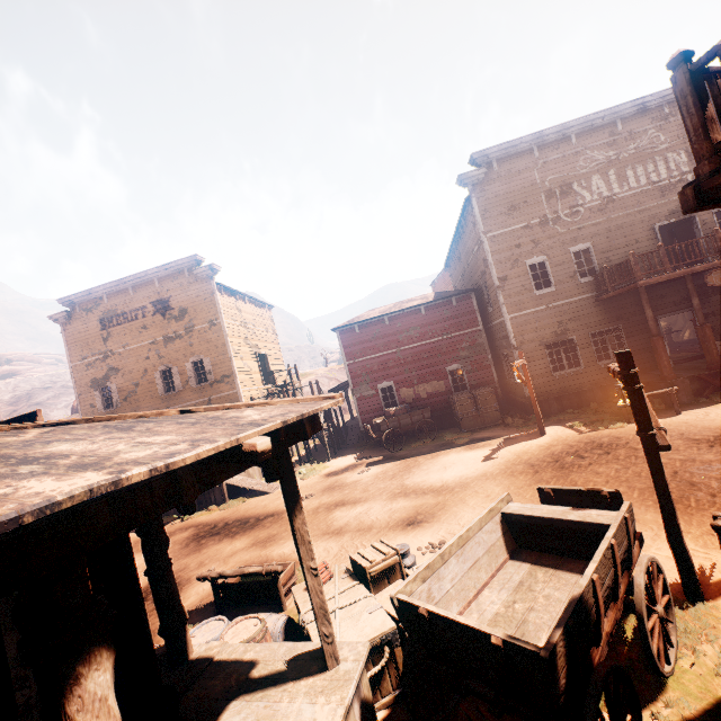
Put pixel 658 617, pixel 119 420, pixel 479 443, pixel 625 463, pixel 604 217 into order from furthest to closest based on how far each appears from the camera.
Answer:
pixel 604 217 > pixel 479 443 > pixel 625 463 > pixel 658 617 > pixel 119 420

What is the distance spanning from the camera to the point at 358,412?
68.5 feet

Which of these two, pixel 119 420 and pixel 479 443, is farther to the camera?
pixel 479 443

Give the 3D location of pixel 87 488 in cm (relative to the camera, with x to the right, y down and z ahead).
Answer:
(-114, 53, 150)

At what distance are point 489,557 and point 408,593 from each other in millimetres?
1540

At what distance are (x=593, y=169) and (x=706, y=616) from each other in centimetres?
1821

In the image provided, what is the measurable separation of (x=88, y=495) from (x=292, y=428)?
7.26ft

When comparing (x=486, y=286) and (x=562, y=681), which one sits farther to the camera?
(x=486, y=286)

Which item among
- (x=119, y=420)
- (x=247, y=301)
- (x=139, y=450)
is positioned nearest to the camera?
(x=139, y=450)

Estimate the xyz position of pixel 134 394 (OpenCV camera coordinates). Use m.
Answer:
(-13.00, 1.98, 20.75)

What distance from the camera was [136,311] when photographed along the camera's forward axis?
20812 mm

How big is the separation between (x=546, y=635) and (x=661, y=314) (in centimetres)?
1773

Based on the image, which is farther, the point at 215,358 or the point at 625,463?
the point at 215,358

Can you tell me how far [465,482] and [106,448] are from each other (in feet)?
35.1

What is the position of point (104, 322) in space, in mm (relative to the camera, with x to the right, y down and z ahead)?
(-15019, -2212, 21125)

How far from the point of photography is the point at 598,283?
16.1 metres

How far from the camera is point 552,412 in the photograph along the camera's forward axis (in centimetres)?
1680

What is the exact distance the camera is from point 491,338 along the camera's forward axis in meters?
20.7

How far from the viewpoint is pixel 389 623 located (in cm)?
455

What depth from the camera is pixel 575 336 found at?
54.3 ft

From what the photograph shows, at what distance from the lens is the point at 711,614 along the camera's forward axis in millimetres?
4457

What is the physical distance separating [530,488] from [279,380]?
19.6 m

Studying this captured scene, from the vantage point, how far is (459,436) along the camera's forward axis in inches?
693
